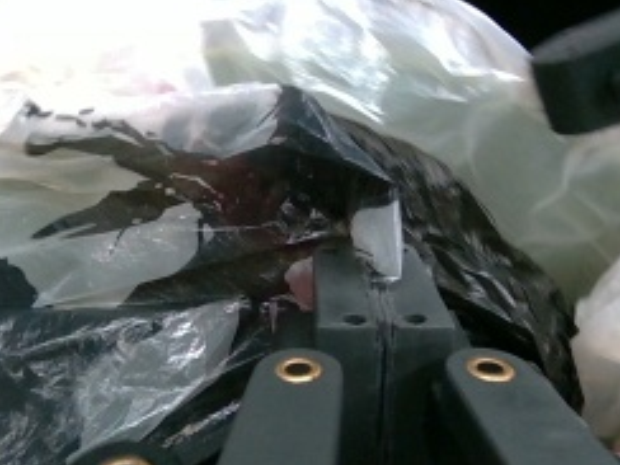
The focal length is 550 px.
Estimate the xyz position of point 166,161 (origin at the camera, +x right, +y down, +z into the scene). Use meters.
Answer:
(-0.032, -0.016, 0.122)

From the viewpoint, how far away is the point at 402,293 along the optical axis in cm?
9.1

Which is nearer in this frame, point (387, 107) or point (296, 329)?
point (296, 329)

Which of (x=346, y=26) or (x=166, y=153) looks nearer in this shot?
(x=166, y=153)

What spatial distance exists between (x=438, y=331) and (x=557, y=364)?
8.5 cm

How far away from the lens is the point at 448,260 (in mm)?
156

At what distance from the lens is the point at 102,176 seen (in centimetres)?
12.8

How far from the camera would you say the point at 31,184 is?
13.0 cm

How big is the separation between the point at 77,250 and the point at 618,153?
0.500ft

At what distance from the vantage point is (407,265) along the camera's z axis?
0.103 metres

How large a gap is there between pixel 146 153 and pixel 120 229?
0.018 meters

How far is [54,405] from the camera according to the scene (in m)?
0.099

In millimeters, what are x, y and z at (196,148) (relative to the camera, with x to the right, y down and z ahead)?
(-24, -18, 119)

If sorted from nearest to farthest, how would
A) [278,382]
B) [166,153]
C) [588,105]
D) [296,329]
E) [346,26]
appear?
[278,382], [296,329], [166,153], [588,105], [346,26]

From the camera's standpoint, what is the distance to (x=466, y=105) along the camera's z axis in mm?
167

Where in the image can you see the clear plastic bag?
(148, 252)

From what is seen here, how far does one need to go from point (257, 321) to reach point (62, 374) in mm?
39

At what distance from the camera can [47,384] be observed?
0.334 ft
